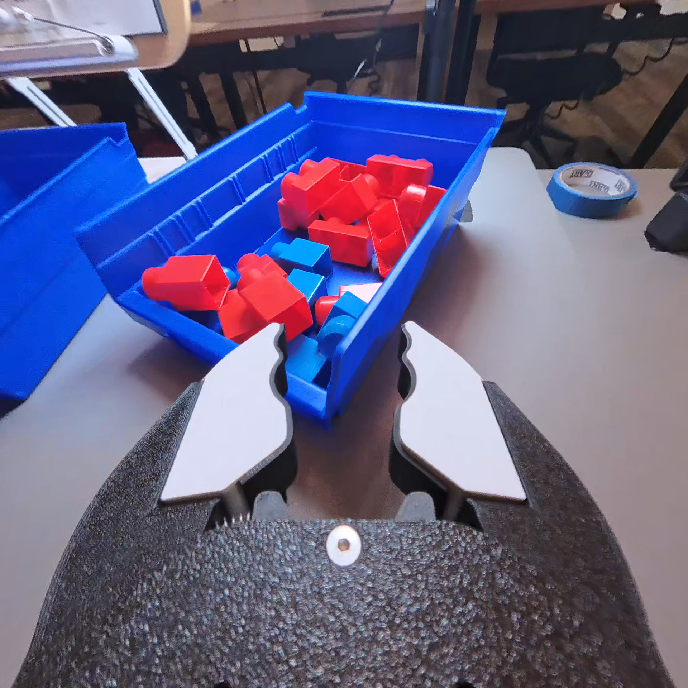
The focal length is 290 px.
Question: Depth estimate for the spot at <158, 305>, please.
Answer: 0.221 m.

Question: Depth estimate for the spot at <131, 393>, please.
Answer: 0.238 m.

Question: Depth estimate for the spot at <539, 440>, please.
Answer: 0.073 m.

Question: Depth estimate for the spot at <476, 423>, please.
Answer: 0.078 m.

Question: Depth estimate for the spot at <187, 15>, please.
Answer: 0.267 m.

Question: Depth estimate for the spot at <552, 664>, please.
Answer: 0.038 m.

